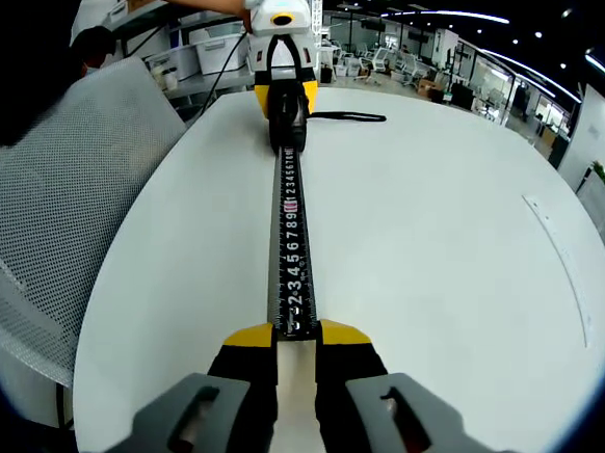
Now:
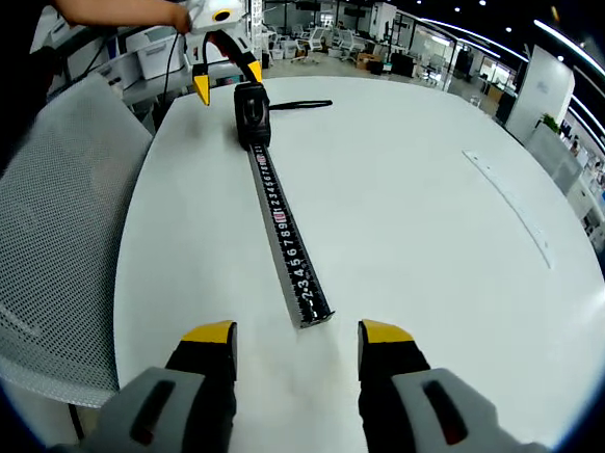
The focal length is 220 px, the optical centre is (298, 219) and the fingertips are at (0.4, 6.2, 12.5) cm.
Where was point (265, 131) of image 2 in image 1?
[299, 132]
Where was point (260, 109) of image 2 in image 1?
[294, 106]
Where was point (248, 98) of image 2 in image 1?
[283, 92]
